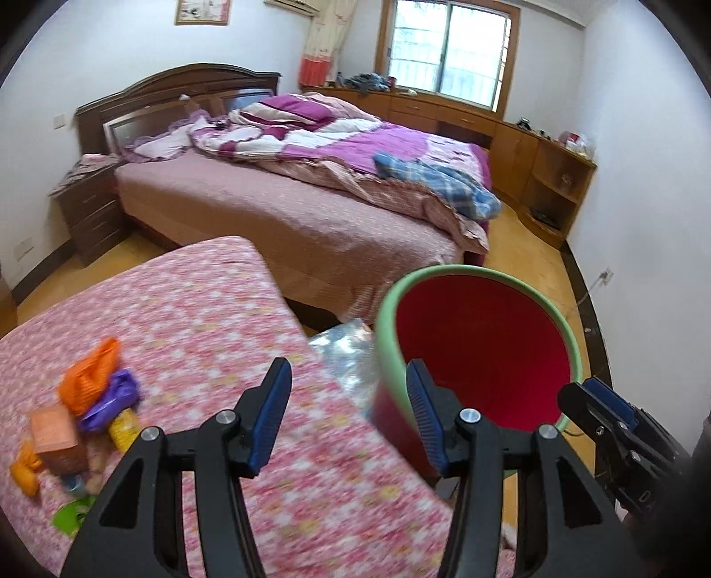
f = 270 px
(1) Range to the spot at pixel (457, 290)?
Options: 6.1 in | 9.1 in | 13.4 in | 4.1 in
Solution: 13.4 in
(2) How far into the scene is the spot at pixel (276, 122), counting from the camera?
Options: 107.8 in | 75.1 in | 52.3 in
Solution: 52.3 in
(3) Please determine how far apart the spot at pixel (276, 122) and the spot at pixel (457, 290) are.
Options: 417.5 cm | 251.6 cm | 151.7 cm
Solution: 151.7 cm
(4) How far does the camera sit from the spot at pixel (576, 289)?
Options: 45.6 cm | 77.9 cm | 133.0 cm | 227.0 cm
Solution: 133.0 cm
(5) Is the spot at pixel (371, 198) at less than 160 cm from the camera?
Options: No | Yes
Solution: Yes
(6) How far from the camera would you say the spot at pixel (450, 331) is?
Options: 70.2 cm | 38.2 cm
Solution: 38.2 cm
